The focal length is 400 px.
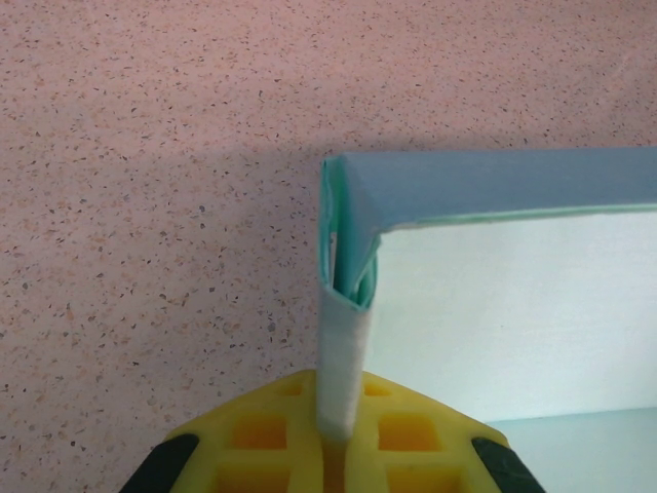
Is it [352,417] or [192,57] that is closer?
[352,417]

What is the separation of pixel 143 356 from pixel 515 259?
0.588 feet

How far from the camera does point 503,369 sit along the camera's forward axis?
0.416 ft

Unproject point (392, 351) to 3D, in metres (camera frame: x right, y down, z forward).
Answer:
(0.019, 0.031, 0.117)

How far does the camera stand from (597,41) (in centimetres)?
37.6

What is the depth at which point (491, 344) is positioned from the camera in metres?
0.120

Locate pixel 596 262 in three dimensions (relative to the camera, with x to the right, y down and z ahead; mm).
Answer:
(71, 4, 105)

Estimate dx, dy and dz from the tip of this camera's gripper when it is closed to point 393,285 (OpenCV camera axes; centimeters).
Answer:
(1.6, -2.4, 1.0)

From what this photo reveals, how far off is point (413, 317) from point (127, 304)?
163 millimetres

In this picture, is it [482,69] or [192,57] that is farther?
[482,69]

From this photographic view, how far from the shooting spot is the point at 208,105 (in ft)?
0.908

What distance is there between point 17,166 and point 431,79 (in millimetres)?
294

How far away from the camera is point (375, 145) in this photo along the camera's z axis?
28.1 centimetres

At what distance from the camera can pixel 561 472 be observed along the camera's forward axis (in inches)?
5.25

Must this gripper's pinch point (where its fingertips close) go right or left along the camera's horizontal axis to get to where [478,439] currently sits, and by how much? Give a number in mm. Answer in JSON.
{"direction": "right", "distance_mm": 22}

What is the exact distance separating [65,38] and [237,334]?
0.255 m

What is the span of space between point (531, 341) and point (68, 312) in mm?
213

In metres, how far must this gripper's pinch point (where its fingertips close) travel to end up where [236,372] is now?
0.123

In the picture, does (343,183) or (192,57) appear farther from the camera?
(192,57)

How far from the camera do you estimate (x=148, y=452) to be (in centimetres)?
18.2

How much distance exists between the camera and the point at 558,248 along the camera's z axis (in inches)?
3.99

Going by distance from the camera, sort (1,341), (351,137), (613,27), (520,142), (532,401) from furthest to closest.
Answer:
1. (613,27)
2. (520,142)
3. (351,137)
4. (1,341)
5. (532,401)

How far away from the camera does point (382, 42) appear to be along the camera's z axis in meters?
0.332

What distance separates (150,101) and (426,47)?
22.6cm

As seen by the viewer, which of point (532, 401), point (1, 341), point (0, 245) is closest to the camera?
point (532, 401)

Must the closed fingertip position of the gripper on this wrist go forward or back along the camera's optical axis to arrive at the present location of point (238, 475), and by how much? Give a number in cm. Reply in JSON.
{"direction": "back", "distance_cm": 3.5}

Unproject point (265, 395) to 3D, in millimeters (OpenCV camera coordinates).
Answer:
(-12, 29, 77)
